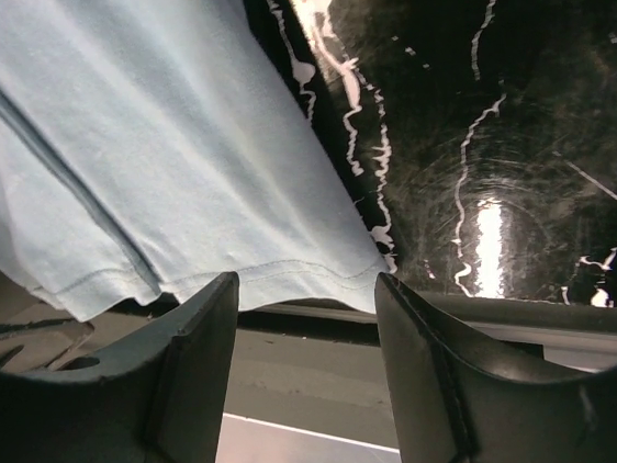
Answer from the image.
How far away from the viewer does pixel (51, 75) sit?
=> 16.4 centimetres
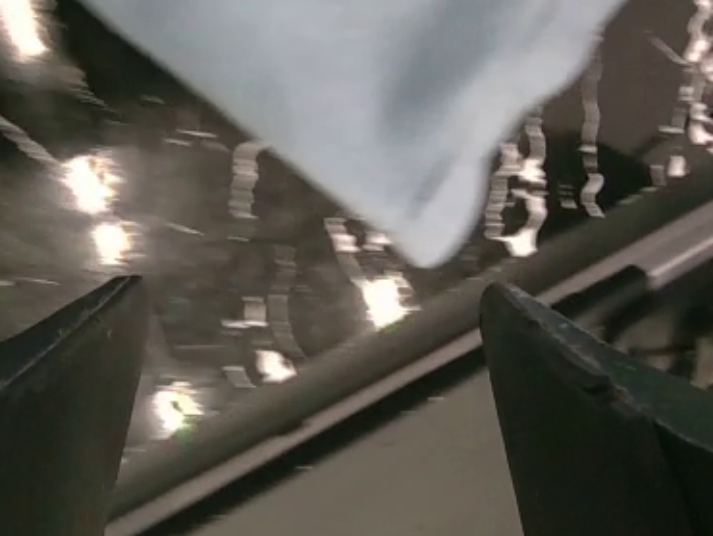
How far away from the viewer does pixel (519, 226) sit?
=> 28.0 centimetres
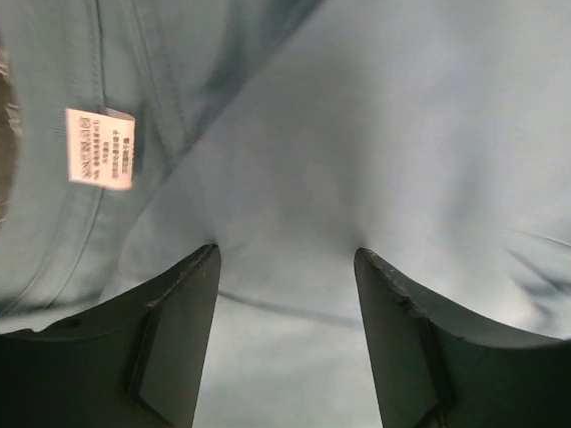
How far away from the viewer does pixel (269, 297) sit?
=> 16.6 centimetres
